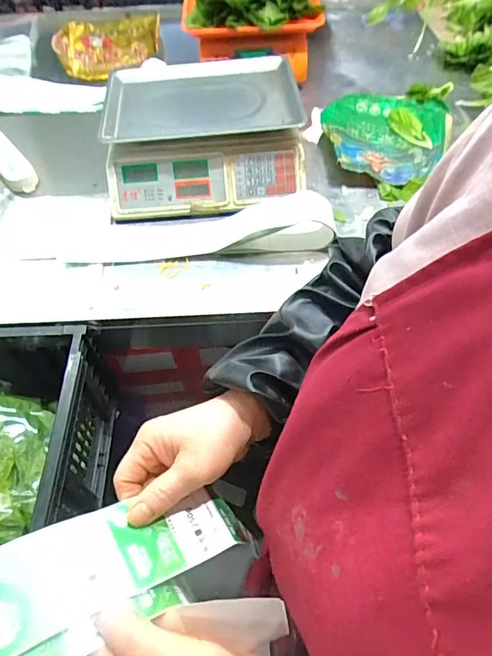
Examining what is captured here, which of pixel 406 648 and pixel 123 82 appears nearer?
pixel 406 648

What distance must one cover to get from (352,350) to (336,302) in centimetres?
11.8

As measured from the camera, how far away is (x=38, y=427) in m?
0.62

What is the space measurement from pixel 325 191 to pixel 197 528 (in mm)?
623

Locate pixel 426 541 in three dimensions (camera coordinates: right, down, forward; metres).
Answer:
(0.079, 0.094, 0.193)

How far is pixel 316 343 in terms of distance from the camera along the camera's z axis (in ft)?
1.14

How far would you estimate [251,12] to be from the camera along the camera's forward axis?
86.9cm

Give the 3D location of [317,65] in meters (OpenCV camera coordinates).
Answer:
(0.163, -0.595, 0.994)

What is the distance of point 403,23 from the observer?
3.598 feet

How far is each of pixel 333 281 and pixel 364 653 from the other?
0.855ft

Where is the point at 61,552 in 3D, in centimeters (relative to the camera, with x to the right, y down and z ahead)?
(-11.3, 13.9, 27.1)

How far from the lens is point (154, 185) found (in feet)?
2.35

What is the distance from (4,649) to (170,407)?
85.9cm

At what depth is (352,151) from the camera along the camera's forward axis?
31.59 inches

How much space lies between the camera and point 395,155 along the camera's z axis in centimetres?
80.5

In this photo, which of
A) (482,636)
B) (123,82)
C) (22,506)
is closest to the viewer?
(482,636)

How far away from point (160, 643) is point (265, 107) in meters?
0.73

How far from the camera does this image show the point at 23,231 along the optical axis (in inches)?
27.87

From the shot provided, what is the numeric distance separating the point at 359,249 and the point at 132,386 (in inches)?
29.80

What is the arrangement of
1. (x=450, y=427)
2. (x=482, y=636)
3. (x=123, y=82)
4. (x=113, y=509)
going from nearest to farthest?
(x=482, y=636) < (x=450, y=427) < (x=113, y=509) < (x=123, y=82)

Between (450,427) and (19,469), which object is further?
(19,469)

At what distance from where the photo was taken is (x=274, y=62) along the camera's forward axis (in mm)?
810

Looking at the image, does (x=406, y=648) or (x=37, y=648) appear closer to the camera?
(x=406, y=648)
